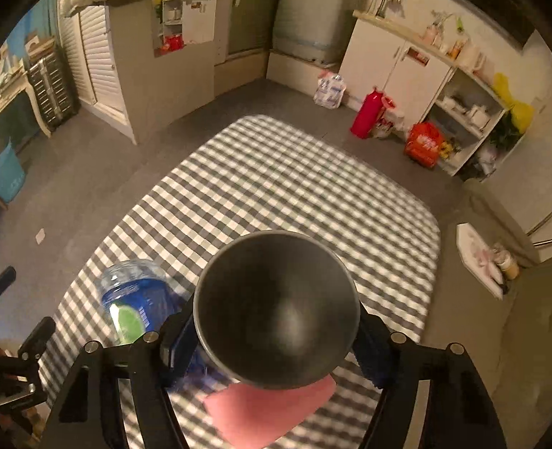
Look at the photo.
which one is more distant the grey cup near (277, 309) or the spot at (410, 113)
spot at (410, 113)
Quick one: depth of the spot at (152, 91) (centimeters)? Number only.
84.8
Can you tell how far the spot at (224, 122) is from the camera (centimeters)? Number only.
116.7
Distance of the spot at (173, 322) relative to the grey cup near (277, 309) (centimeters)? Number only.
5.5
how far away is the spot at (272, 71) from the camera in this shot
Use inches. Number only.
59.2
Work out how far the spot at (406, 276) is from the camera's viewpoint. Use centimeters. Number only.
24.8
